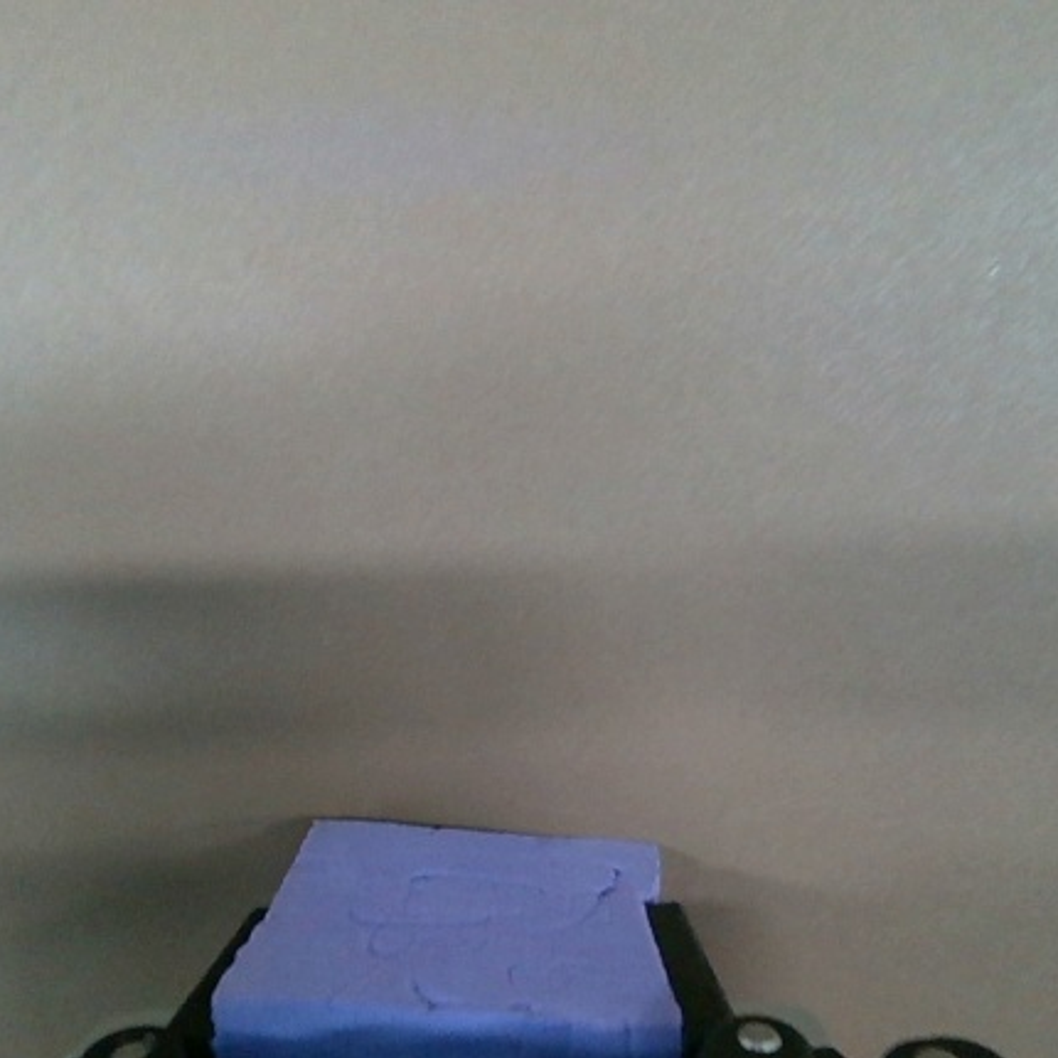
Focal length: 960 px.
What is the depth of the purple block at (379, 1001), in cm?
11.8
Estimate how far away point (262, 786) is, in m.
0.171
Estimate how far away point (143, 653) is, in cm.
16.9
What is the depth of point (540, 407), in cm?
15.8
